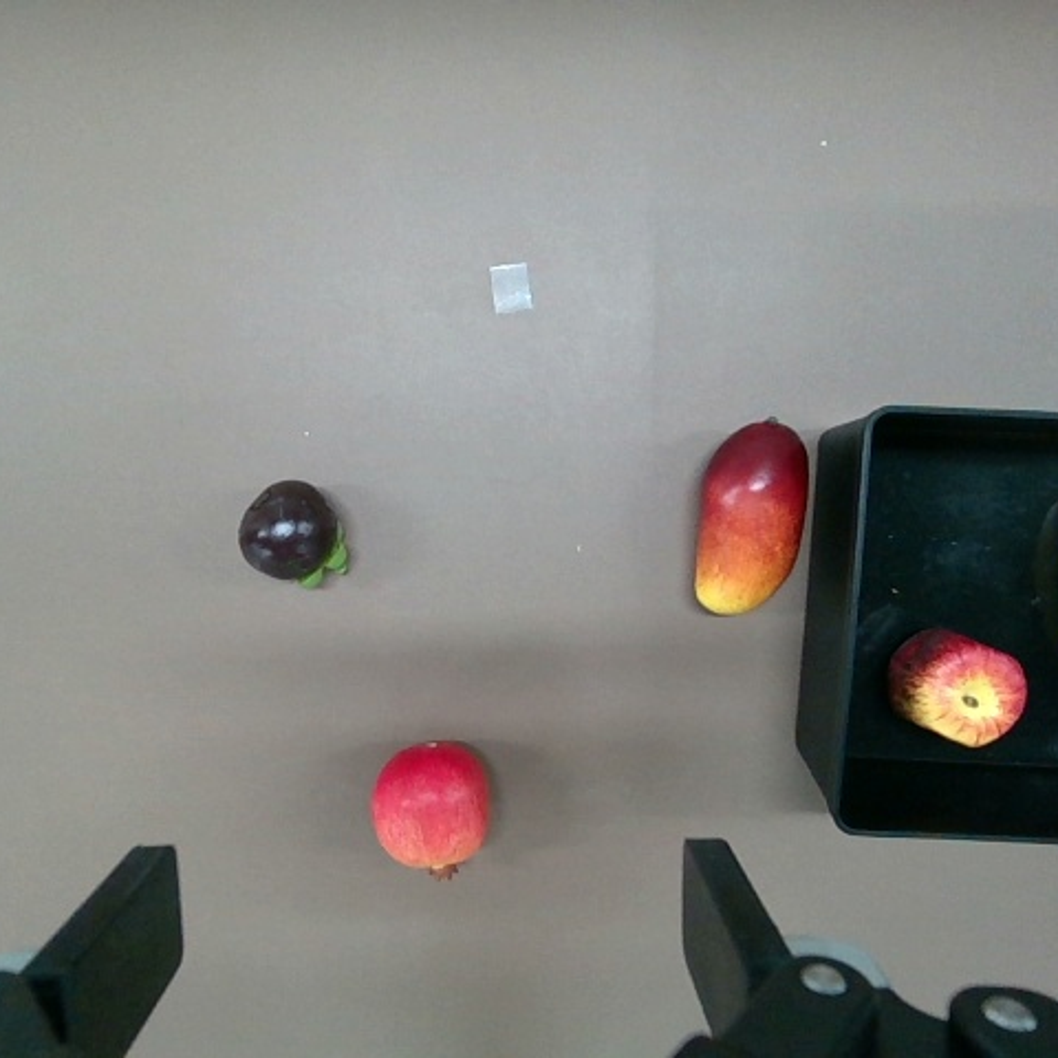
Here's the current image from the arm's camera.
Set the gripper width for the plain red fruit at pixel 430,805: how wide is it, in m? 0.071 m
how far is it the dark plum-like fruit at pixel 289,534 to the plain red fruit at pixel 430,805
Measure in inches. 7.3 in
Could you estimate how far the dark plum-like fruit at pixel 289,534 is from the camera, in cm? 51.9 cm
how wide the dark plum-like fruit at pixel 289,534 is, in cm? 6.2 cm
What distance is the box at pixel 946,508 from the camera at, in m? 0.554 m
